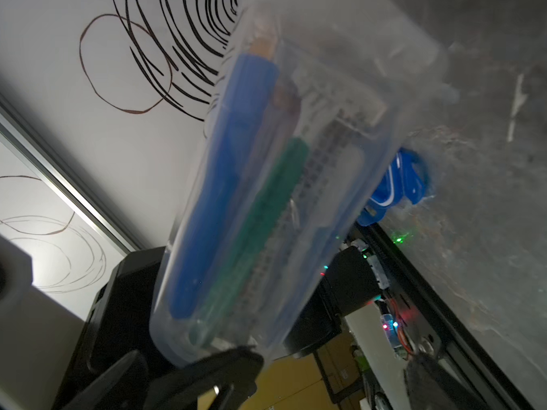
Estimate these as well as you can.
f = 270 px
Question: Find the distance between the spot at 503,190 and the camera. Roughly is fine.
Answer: That's 12 cm.

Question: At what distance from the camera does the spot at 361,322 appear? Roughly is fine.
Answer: Depth: 57 cm.

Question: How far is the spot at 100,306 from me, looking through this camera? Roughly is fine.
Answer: The depth is 16 cm.

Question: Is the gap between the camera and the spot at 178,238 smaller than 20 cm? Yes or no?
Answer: Yes

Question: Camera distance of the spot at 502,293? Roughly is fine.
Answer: It's roughly 15 cm from the lens.

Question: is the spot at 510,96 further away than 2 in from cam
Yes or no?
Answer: Yes

